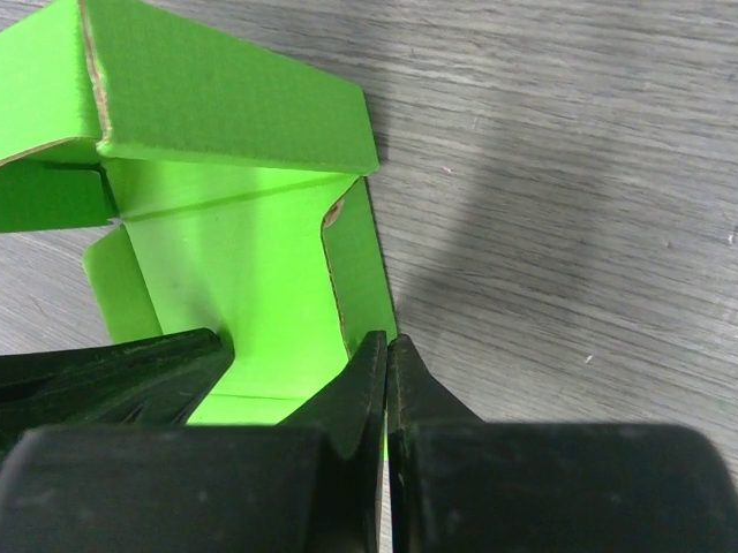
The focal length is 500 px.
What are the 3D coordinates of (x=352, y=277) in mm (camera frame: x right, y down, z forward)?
(-5, 0, 146)

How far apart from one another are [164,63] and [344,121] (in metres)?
0.054

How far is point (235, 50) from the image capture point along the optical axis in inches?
3.77

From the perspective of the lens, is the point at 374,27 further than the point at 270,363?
No

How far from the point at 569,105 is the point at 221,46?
0.080 meters

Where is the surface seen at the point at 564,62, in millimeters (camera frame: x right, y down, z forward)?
(47, -51, 116)

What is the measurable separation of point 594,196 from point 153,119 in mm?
100

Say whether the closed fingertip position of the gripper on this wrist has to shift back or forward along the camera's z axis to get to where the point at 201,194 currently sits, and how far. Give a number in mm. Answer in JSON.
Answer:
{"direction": "forward", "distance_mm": 34}

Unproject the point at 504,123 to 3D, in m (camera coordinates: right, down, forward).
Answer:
(0.035, -0.039, 0.127)

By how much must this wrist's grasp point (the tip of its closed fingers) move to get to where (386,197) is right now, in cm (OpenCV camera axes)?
(0.1, -4.4, 0.1)

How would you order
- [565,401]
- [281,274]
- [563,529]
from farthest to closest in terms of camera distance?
1. [281,274]
2. [565,401]
3. [563,529]

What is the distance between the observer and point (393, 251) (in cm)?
15.5

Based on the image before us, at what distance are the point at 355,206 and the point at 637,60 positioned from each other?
0.080m

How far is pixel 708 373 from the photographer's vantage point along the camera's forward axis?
12.2 centimetres

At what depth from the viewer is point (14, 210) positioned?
0.584 ft

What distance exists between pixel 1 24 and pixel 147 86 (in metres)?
0.187

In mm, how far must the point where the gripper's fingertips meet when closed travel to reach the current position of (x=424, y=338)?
16

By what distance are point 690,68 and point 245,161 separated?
0.319 feet

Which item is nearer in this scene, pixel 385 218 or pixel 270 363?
pixel 385 218

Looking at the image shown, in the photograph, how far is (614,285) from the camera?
0.414ft

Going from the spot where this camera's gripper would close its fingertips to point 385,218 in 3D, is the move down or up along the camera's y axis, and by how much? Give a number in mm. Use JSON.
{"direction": "up", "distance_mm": 38}

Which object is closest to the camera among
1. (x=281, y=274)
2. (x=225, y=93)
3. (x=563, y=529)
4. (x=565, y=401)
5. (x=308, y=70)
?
(x=563, y=529)

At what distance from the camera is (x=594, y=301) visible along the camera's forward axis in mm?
130

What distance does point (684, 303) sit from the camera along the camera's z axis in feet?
0.392

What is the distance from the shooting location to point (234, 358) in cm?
20.0

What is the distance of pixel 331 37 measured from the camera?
0.468 feet

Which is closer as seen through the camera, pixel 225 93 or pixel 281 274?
pixel 225 93
